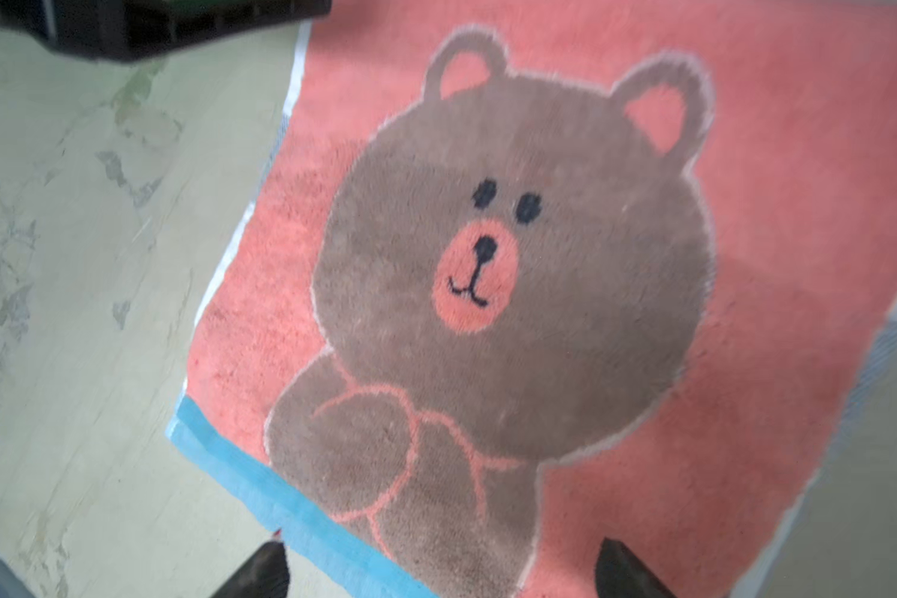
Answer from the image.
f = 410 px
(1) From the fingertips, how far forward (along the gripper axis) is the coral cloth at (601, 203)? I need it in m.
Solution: 0.098
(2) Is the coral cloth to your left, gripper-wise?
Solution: No.
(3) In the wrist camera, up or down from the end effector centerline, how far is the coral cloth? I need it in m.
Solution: up 0.061
